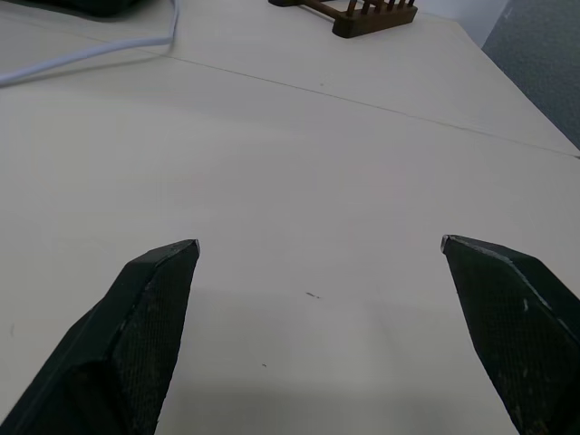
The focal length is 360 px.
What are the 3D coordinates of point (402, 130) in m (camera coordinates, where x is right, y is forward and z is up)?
(0.087, 0.264, 0.064)

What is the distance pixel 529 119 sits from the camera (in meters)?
0.334

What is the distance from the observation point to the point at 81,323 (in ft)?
0.203

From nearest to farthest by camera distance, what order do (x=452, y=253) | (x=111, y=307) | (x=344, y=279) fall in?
(x=111, y=307) → (x=452, y=253) → (x=344, y=279)

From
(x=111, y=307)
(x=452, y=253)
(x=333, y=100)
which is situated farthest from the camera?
(x=333, y=100)

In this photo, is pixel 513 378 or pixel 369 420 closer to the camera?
pixel 513 378

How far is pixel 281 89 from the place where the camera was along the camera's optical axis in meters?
0.275

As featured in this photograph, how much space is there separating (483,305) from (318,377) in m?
0.063

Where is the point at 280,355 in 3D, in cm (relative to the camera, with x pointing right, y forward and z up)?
(-0.2, 12.4, -4.8)

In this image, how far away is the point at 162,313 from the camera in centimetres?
7.5

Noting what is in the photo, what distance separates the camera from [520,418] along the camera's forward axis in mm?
69

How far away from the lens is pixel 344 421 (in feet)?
0.372

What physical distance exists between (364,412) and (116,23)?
0.347 meters

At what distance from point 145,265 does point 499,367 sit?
0.078m

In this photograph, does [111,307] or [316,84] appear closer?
[111,307]

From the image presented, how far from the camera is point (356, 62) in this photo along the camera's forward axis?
1.142ft

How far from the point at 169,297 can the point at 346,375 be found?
7.5cm

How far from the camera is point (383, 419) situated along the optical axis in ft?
0.378

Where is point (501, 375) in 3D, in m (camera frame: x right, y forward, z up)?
(0.046, 0.075, -0.034)

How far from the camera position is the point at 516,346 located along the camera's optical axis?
0.070 metres

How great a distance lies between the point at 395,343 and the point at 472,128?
0.746ft

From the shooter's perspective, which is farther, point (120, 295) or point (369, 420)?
point (369, 420)

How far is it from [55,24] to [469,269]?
339 mm
